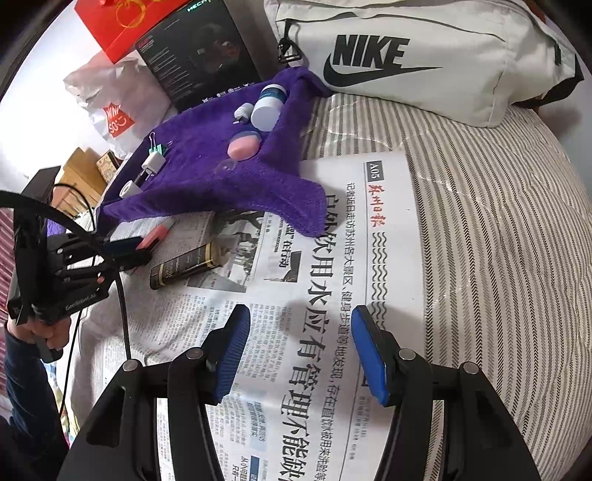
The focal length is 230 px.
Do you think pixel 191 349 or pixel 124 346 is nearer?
pixel 191 349

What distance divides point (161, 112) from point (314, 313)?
1.708 feet

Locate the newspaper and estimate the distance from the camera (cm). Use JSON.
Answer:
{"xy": [333, 296], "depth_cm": 13.3}

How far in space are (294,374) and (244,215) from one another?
0.435 ft

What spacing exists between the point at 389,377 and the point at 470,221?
0.125m

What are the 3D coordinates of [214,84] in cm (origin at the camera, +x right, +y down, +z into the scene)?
(-16.5, -31.8, 32.4)

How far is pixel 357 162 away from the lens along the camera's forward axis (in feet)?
0.554

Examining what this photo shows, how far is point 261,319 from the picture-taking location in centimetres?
13.9

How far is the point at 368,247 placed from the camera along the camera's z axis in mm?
138

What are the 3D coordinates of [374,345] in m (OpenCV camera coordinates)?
(0.029, 0.037, 0.082)

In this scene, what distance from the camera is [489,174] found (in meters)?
0.137

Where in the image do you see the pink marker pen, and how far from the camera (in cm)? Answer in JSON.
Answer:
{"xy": [155, 234], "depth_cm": 20.6}

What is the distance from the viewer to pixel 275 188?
14.8cm

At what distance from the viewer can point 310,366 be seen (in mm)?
113

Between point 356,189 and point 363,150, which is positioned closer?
point 356,189

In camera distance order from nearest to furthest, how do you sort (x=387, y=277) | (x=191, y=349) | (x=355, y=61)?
1. (x=191, y=349)
2. (x=387, y=277)
3. (x=355, y=61)

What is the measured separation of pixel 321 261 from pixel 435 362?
0.094m

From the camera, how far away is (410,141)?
17.6cm

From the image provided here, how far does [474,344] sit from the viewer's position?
9.2cm
